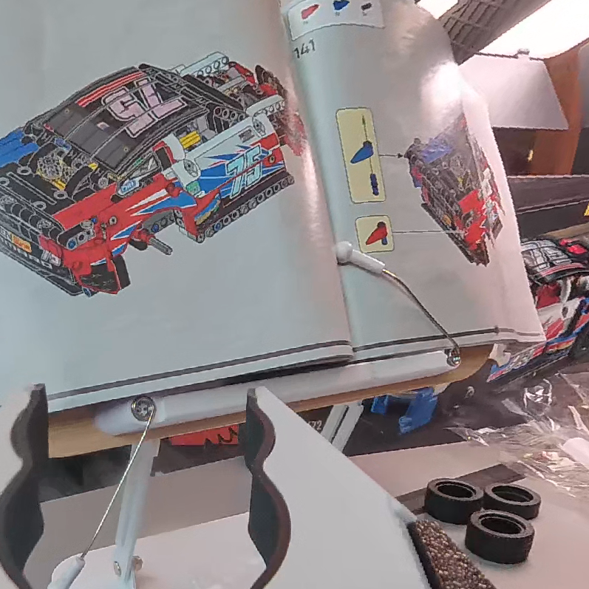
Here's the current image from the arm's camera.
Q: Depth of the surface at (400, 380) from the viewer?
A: 33.7 cm
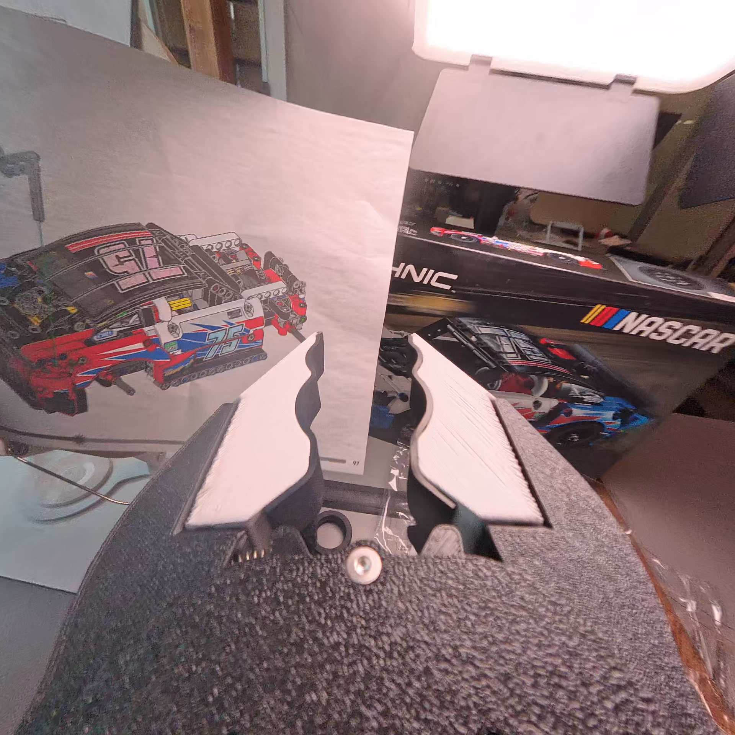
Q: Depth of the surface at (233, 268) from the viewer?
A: 16.1 cm
